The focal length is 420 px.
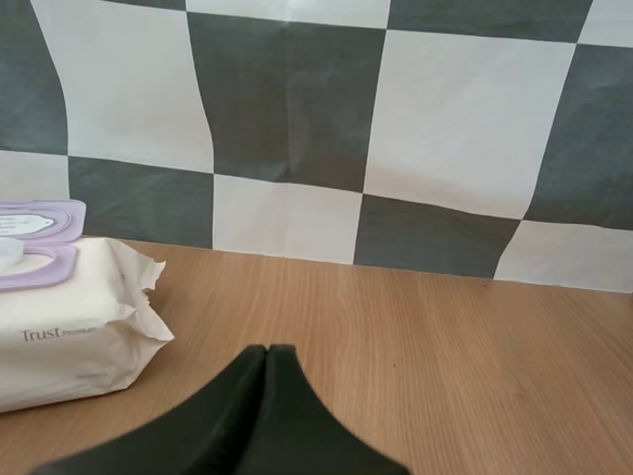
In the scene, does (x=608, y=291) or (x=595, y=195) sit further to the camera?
(x=608, y=291)

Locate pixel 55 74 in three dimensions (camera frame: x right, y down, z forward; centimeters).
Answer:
(-24.5, -15.3, 39.6)

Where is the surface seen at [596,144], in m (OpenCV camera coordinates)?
(0.246, -0.082, 0.366)

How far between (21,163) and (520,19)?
0.491 m

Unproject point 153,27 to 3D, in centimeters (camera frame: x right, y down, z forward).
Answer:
(-13.7, -17.6, 35.5)

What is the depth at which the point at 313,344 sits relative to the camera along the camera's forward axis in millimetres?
331

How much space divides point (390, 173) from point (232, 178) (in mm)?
158

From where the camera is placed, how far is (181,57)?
366mm

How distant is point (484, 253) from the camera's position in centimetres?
43.9

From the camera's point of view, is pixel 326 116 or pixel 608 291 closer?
pixel 326 116

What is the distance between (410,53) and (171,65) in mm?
207

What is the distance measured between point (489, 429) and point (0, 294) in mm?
305

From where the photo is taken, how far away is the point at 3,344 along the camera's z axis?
0.232 m

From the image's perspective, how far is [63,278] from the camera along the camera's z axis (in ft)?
0.794

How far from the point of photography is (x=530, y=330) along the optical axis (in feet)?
1.195

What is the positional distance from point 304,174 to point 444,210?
142 millimetres

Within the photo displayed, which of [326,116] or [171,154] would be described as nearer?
[326,116]

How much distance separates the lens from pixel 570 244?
419 millimetres

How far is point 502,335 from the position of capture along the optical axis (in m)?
0.354

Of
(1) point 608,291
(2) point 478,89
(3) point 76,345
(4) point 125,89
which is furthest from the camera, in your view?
(1) point 608,291

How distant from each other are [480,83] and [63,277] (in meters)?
0.338

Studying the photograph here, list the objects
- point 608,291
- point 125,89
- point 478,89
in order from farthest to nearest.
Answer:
1. point 608,291
2. point 125,89
3. point 478,89

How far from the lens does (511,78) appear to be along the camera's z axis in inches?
13.67
